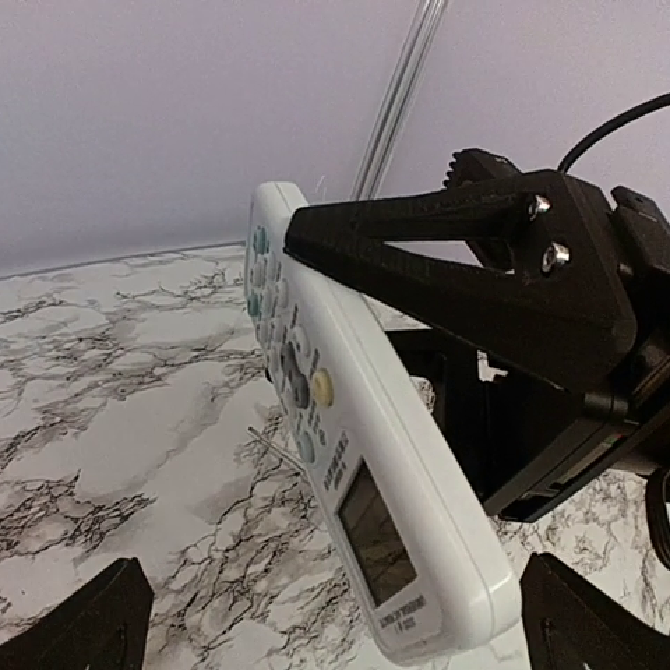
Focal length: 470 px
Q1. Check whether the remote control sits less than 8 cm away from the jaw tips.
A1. Yes.

